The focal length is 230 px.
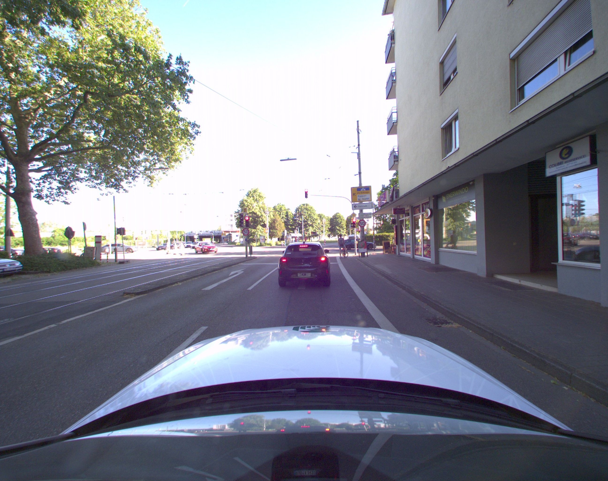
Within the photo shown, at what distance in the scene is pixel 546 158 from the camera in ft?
16.3

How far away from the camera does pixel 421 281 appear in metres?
7.04

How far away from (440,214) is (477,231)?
336 cm

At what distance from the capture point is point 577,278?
179 inches

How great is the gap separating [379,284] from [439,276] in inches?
79.3

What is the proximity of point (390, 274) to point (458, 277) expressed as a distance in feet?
7.05

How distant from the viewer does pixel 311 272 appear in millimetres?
6982

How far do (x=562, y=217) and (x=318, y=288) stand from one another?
233 inches

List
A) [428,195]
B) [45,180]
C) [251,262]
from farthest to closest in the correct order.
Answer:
[45,180], [251,262], [428,195]

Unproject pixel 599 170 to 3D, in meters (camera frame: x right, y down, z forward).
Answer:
(5.10, -1.18, 3.99)

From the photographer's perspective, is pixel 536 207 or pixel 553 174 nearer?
pixel 553 174

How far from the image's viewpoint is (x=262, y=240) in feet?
186

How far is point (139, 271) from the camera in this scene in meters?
12.1

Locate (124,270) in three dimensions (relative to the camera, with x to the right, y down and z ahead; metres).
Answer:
(-10.31, 1.73, 12.74)

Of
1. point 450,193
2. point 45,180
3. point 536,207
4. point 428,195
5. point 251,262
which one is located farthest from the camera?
point 45,180

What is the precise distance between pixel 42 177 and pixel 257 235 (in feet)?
142

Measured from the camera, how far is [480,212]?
7.23 meters

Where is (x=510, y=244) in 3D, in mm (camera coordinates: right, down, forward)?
(6180, 163, 6965)

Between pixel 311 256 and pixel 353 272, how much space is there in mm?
3675

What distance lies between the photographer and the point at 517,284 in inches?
233

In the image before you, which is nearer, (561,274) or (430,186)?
(561,274)

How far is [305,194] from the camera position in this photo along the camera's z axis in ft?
68.2

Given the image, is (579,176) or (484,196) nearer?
(579,176)
